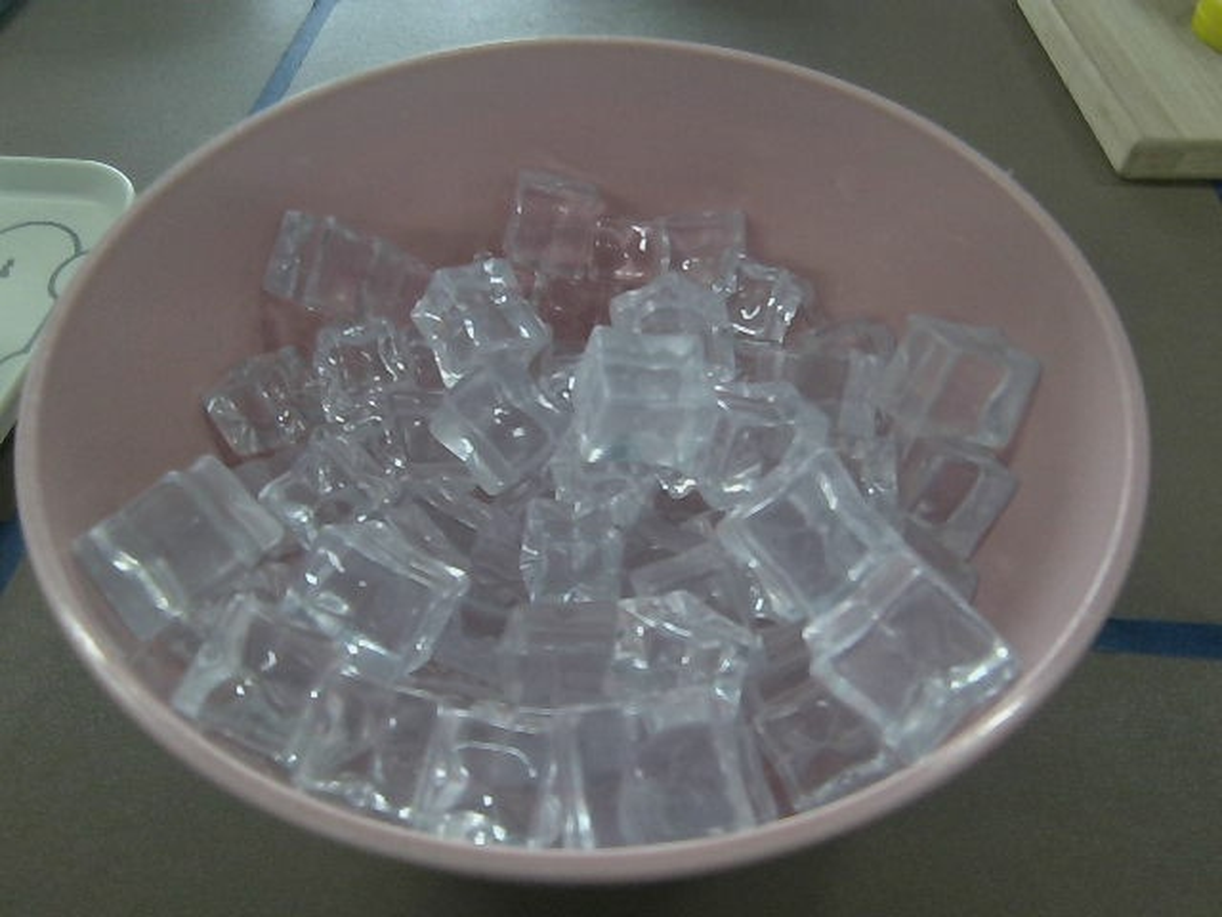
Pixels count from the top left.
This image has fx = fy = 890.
Query: Which would take less wrapping paper to cover completely, the ice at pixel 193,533 or the pink bowl at pixel 860,195?
Result: the ice
Query: Measured horizontally, which side edge of the photo is a shorter distance from the pink bowl at pixel 860,195: left or right?
Result: right
Query: If someone claimed the pink bowl at pixel 860,195 is larger than the ice, would they be in error?
Result: no
